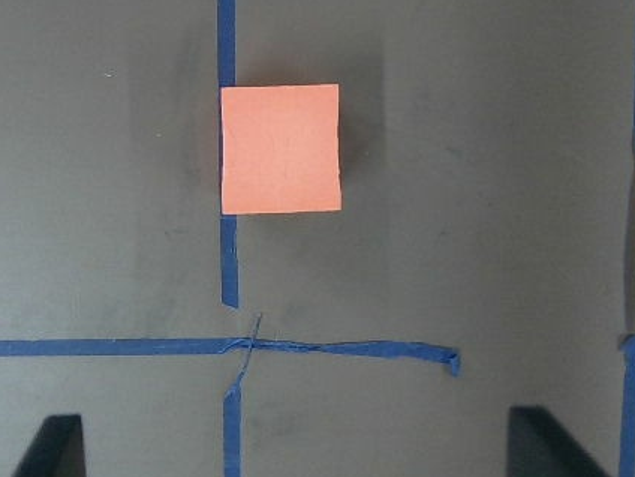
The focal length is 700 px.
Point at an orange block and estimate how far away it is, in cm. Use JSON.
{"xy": [282, 129], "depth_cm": 34.4}
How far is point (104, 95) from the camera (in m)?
0.401
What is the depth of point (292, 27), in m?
0.396
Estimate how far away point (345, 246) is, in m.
0.409
